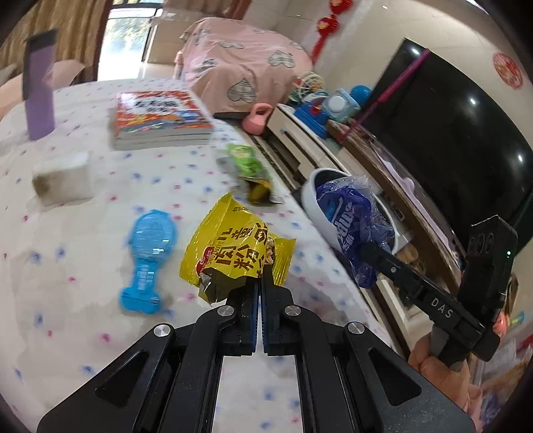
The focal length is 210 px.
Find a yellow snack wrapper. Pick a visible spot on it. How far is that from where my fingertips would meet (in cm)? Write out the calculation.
Where the fingertips would meet: at (255, 272), depth ≈ 13.1 cm
Yellow snack wrapper: at (230, 246), depth ≈ 10.7 cm
Ahead = object depth - fingertip depth = 10.7 - 13.1 = -2.4 cm
Right of the fingertips ≈ -1.3 cm
Down from the fingertips ≈ -2.0 cm
Distance = sqrt(ahead^2 + right^2 + down^2) = sqrt((-2.4)^2 + (-1.3)^2 + (-2.0)^2) = 3.4 cm
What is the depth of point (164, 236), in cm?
18.0
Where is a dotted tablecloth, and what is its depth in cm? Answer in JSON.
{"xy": [83, 266], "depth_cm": 13.5}
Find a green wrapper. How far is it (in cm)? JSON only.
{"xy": [248, 163], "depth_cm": 29.2}
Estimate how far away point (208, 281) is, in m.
0.103
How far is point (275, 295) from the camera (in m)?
0.089
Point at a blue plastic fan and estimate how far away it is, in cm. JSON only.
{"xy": [150, 256], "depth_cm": 16.3}
